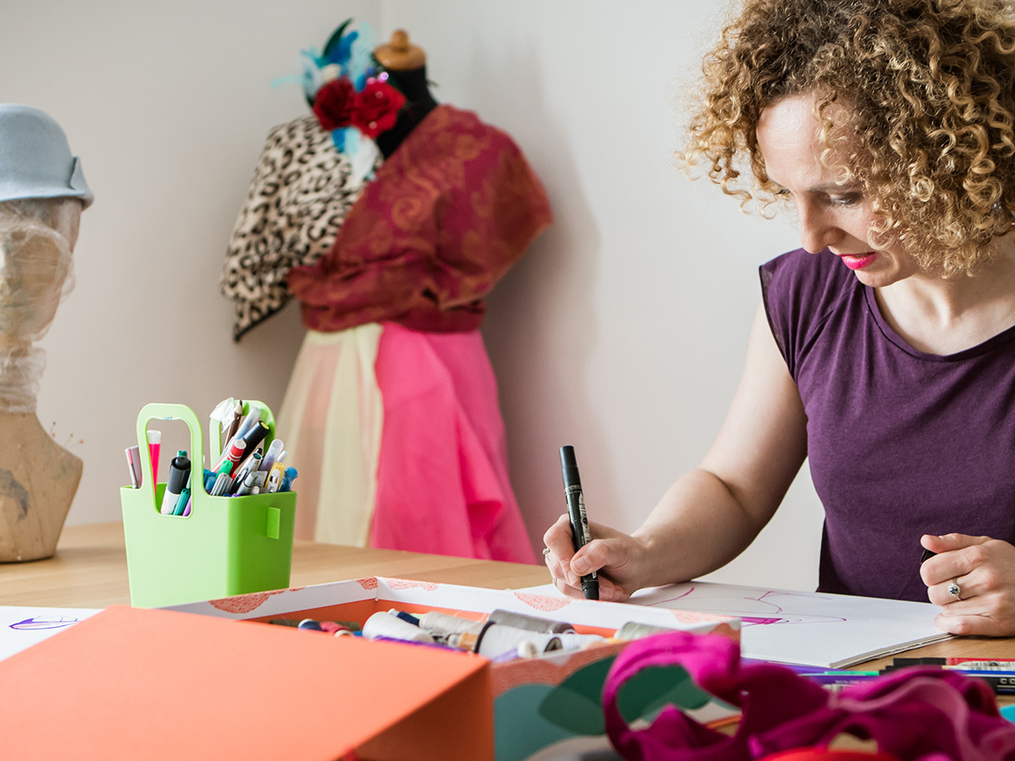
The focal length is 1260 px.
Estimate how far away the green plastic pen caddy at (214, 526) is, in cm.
101.7
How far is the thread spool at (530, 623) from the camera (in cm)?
68.2
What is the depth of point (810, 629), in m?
0.954
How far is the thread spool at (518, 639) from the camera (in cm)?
65.5
